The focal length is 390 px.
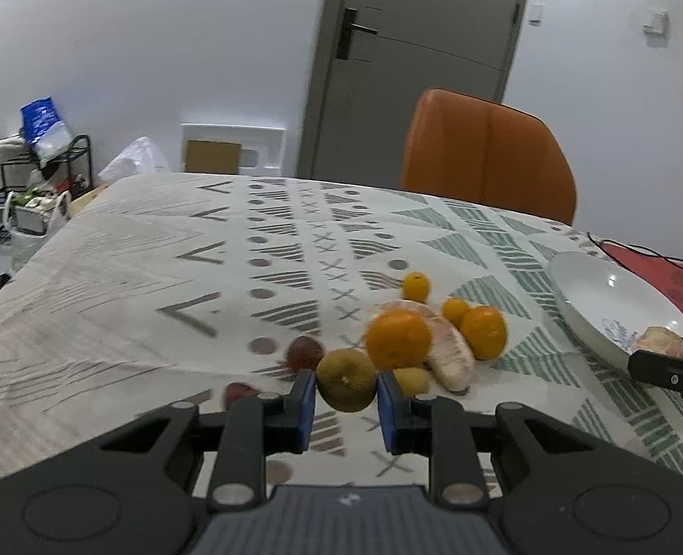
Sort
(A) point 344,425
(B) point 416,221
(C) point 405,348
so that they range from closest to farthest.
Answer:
(A) point 344,425 < (C) point 405,348 < (B) point 416,221

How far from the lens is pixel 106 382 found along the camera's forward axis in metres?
0.19

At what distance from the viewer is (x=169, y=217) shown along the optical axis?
0.38 meters

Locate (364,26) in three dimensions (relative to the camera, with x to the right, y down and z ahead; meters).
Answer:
(0.092, -1.055, 1.402)

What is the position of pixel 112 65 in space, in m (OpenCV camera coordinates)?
(-1.011, -0.941, 1.322)

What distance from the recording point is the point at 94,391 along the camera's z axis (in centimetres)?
18.7

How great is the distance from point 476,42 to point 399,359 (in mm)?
1760

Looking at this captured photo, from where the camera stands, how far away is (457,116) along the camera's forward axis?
0.75 meters

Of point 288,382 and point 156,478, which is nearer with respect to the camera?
point 156,478

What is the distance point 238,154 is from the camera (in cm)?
159.6

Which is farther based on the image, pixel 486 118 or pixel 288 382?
pixel 486 118

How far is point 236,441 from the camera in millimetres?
77

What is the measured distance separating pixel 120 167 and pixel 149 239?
132.2 centimetres

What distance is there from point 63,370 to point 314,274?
20.9 cm

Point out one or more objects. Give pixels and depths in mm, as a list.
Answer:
- tablecloth (132, 273): 287 mm
- large orange (398, 338): 235 mm
- round brown-green fruit (346, 379): 138 mm

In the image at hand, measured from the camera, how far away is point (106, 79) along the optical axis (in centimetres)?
135.2

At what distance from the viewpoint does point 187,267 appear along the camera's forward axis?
0.30 meters

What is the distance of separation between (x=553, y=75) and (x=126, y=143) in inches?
73.07
